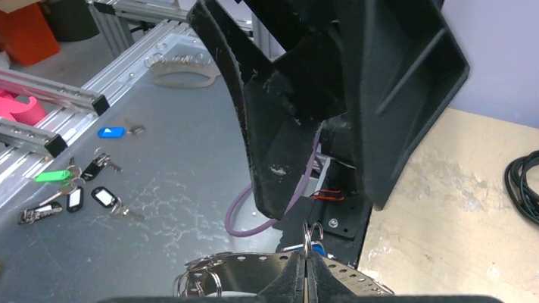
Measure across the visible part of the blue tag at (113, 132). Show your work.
Real size ≈ 4.7 cm
Opposite edges: (98, 132), (125, 132)
Apparent size = 125 - 98 = 27 px
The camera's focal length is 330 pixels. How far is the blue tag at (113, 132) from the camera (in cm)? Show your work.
Distance from the camera = focal length * real size / apparent size = 330 * 4.7 / 27 = 57.4 cm
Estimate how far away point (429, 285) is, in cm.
43.4
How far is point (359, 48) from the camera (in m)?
0.119
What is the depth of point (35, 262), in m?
0.425
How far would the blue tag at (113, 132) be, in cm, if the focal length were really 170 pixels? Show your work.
Distance from the camera = focal length * real size / apparent size = 170 * 4.7 / 27 = 29.6 cm
